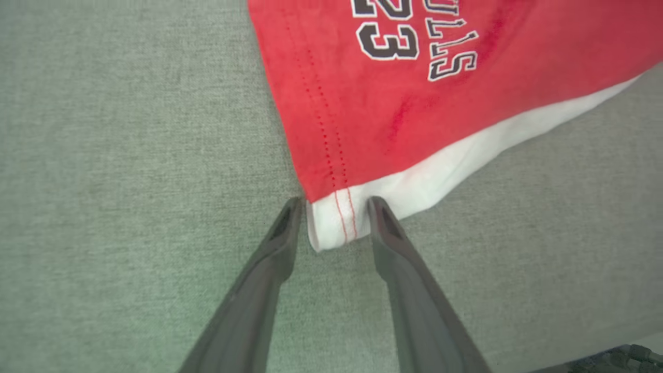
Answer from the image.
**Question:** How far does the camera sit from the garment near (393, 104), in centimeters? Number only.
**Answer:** 11.9

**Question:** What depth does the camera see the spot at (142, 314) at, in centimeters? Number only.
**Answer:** 9.5

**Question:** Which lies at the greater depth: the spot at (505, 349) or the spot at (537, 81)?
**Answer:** spot at (537, 81)

